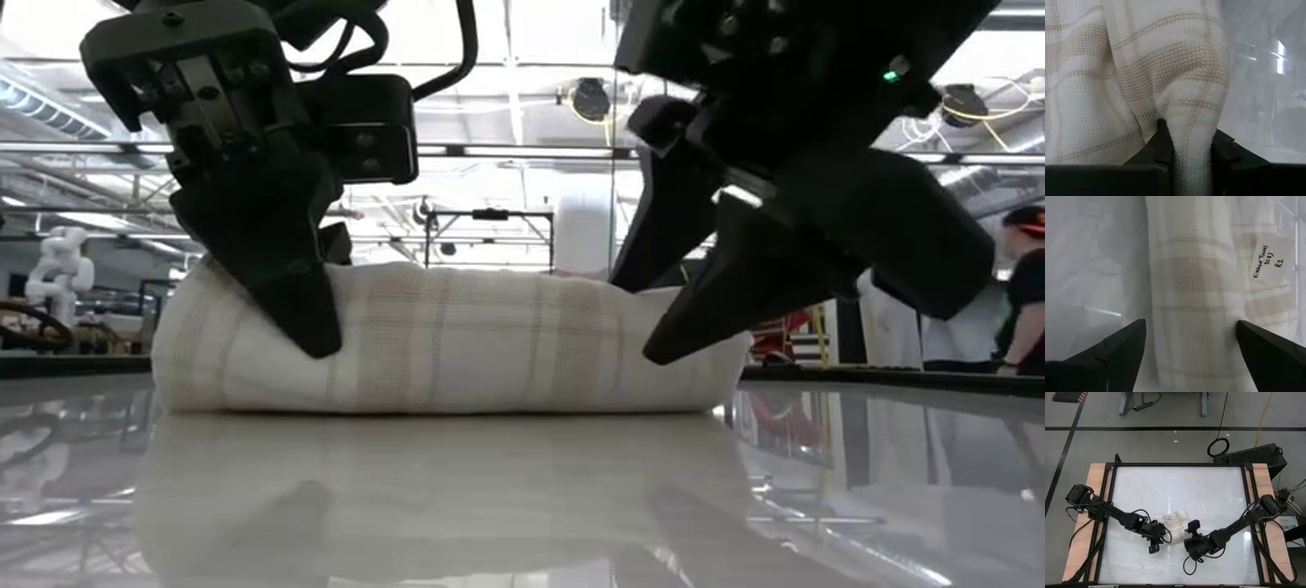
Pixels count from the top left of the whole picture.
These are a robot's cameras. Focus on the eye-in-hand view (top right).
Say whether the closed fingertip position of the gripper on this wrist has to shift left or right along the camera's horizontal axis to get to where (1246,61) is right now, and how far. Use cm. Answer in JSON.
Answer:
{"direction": "right", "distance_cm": 6.0}

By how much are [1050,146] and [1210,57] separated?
0.104 meters

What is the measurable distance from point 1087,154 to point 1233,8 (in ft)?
0.562

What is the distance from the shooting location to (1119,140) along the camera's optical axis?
109mm

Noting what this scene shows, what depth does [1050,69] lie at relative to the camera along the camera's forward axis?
109mm

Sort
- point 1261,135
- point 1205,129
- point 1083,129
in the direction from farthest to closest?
point 1261,135 → point 1083,129 → point 1205,129

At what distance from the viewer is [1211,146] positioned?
73mm

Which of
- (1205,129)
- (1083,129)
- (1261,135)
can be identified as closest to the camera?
(1205,129)

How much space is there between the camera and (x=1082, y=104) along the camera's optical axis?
10.2 cm

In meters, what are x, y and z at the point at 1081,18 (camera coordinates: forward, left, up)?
(0.112, 0.062, 0.052)

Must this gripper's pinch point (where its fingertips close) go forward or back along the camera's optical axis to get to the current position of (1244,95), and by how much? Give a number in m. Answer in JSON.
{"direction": "forward", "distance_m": 0.052}

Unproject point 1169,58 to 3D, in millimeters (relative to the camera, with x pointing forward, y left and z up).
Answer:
(92, 3, 20)

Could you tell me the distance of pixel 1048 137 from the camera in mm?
103

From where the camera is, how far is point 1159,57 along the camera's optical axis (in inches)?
3.70

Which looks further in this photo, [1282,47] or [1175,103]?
[1282,47]

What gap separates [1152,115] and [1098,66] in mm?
48

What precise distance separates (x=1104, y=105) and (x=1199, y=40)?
0.069 meters

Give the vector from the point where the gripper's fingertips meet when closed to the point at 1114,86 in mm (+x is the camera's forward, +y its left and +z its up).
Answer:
(8, 46, 28)

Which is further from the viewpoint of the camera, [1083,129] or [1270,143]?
[1270,143]

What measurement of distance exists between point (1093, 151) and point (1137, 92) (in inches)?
1.69

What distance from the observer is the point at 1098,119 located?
0.104 meters

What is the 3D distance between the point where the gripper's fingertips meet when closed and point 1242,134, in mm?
71

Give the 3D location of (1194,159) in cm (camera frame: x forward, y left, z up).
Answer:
(7.3, -0.8, -2.6)

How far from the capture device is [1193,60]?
89mm

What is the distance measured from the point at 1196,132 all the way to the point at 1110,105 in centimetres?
6.4

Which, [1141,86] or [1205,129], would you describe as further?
[1141,86]

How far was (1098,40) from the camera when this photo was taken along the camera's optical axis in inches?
4.38
